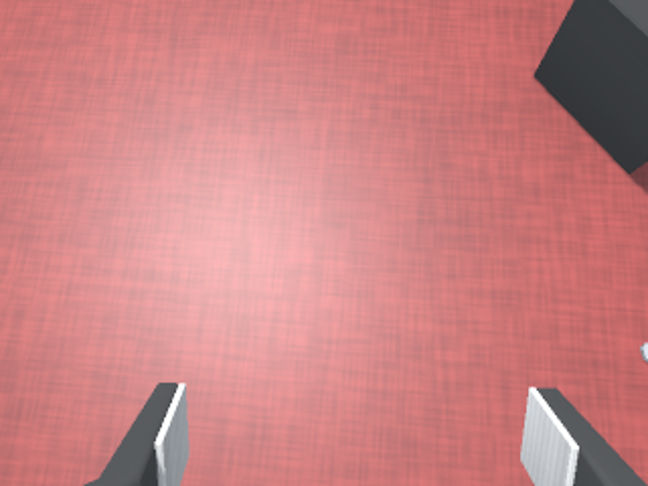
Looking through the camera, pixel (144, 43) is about 27 centimeters away.
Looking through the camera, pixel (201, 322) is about 23 centimeters away.
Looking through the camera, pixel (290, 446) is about 21 centimeters away.
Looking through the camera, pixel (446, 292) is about 23 centimeters away.
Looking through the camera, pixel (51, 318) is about 23 centimeters away.
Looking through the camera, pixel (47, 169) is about 25 centimeters away.
